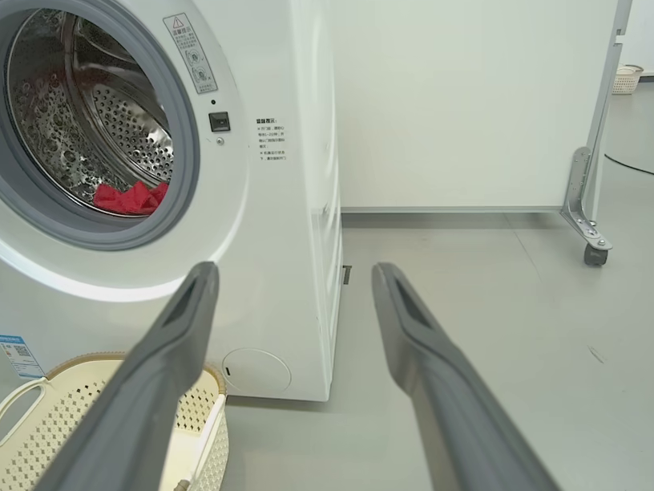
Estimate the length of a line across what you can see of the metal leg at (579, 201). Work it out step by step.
True size ≈ 23.7 cm
Edges: (571, 163), (594, 264)
Size in the image = √((594 − 571)² + (264 − 163)²) = 104 px
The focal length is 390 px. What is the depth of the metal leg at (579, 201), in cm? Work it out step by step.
Depth = focal length × true size / size in the image = 390 × 23.7 / 104 = 88.9 cm
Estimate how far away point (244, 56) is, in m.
0.36
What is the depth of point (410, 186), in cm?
98.3
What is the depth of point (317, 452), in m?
0.56
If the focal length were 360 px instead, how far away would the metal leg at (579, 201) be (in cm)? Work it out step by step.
Depth = focal length × true size / size in the image = 360 × 23.7 / 104 = 82.0 cm
